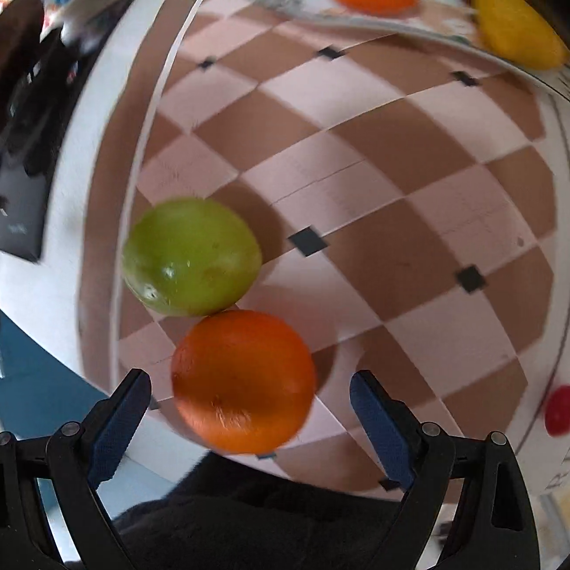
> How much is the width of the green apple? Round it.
5 cm
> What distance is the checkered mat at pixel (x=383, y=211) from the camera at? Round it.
11 cm
